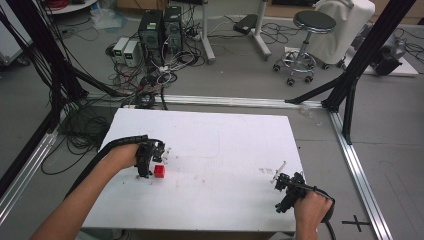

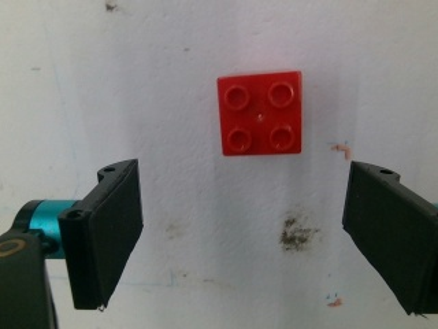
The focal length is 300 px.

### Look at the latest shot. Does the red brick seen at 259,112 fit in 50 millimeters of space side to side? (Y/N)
Y.

